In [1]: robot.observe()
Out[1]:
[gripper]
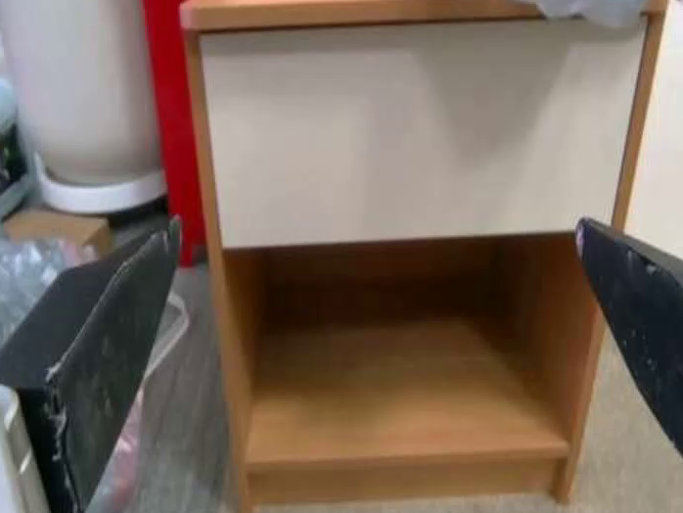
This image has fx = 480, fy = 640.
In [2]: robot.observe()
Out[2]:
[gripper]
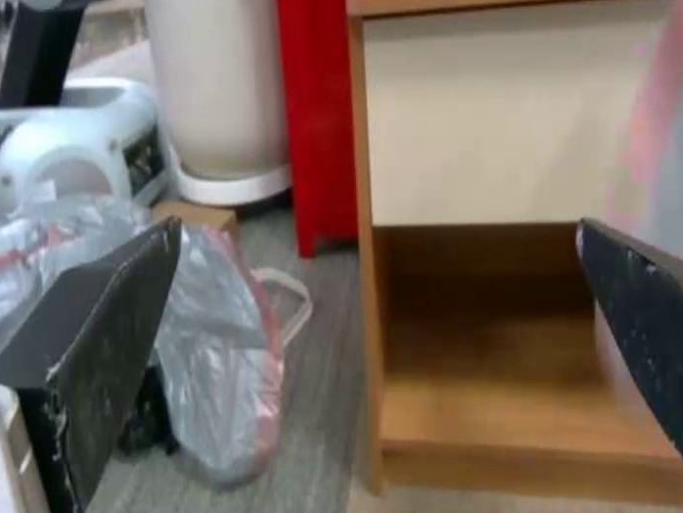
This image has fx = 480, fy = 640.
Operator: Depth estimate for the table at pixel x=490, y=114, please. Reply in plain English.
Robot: Relative to the camera, the table at pixel x=490, y=114 sits at a depth of 40.5 centimetres.
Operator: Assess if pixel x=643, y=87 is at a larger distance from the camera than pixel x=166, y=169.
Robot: No
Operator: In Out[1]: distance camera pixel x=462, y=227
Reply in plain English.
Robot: Looking through the camera, pixel x=462, y=227 is about 44.0 centimetres away.
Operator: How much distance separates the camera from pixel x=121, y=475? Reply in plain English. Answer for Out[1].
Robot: Pixel x=121, y=475 sits 55.0 centimetres from the camera.
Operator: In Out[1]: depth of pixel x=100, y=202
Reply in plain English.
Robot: The camera sees pixel x=100, y=202 at a depth of 102.3 centimetres.
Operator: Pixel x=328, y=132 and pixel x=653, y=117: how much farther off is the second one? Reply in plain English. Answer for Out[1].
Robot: Pixel x=653, y=117 is more remote from the camera than pixel x=328, y=132 by 35.6 centimetres.
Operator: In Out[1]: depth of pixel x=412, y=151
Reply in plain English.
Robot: Pixel x=412, y=151 sits 40.7 centimetres from the camera.
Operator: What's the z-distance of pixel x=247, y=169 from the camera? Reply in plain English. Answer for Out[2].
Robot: The distance from the camera to pixel x=247, y=169 comes out to 110.6 centimetres.
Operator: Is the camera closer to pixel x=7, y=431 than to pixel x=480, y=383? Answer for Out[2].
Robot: Yes
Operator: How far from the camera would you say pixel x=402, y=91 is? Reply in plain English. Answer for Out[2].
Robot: The estimated depth of pixel x=402, y=91 from the camera is 40.8 centimetres.
